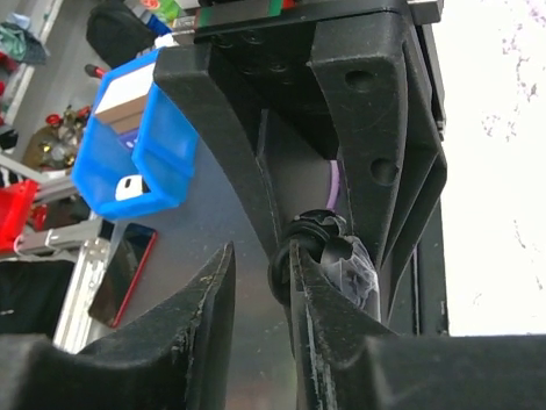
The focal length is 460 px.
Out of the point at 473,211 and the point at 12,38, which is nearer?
the point at 473,211

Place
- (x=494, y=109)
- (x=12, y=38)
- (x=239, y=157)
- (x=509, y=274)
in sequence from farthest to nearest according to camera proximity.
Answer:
(x=12, y=38), (x=494, y=109), (x=509, y=274), (x=239, y=157)

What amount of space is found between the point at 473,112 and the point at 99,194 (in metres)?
0.550

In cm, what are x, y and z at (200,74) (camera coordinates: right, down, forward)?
(-2.0, -3.6, 12.6)

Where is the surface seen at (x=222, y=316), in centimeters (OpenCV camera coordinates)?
(-1.3, 3.0, 12.2)

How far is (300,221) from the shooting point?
0.157 m

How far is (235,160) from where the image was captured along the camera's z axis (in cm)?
15.4

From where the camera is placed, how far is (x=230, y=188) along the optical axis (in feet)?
2.139

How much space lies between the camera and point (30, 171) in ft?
6.546

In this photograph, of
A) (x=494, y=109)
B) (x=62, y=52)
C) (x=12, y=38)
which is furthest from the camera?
(x=62, y=52)

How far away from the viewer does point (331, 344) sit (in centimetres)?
7.0

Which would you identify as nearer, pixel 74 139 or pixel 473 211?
pixel 473 211

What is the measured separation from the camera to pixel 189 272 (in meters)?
0.632

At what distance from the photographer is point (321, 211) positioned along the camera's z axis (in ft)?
0.518

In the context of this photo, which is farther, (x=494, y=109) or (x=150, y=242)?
(x=150, y=242)

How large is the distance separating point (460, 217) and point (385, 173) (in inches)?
13.80

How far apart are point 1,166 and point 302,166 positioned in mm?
2055

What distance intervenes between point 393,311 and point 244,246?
0.711ft

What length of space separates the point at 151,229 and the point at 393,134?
630 millimetres

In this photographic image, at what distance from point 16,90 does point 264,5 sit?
2.196 m

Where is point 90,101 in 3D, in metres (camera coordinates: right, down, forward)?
(-1.051, -0.595, 2.619)

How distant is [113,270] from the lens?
2.370ft

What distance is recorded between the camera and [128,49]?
84.40 inches
